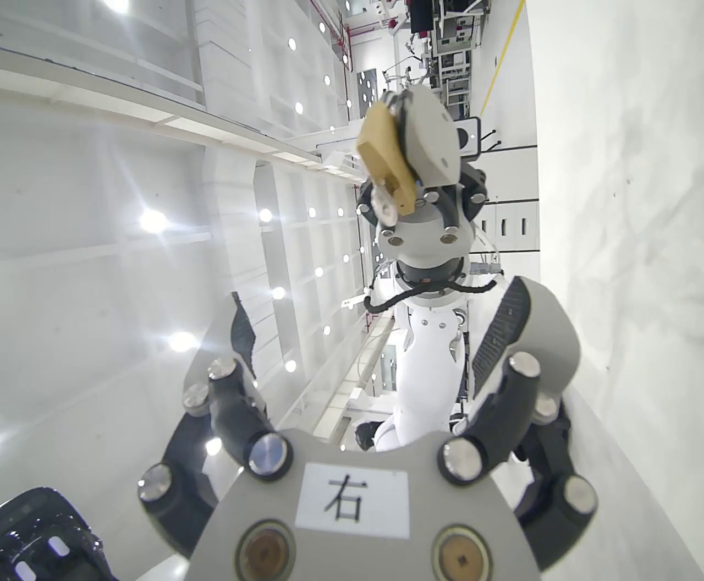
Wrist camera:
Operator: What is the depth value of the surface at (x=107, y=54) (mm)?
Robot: From the viewpoint of this photo, the surface at (x=107, y=54) is 2113 millimetres away.
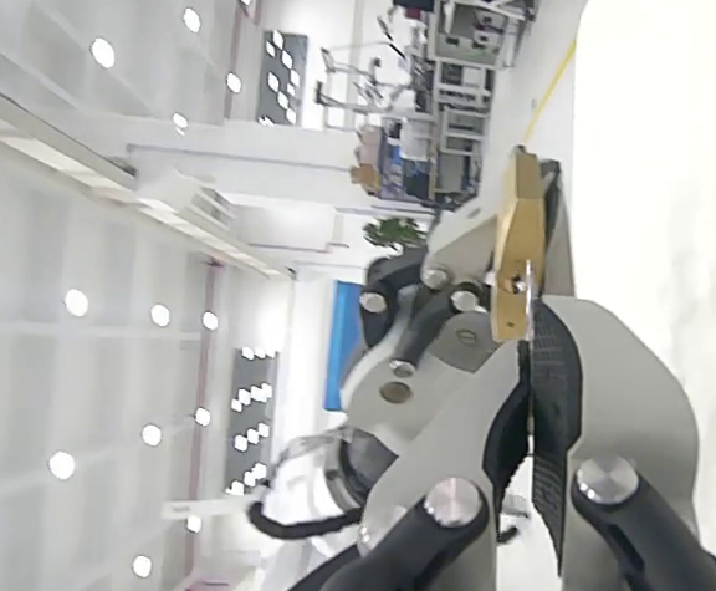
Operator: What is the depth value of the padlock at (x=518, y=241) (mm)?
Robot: From the viewpoint of this photo, the padlock at (x=518, y=241) is 156 millimetres away.
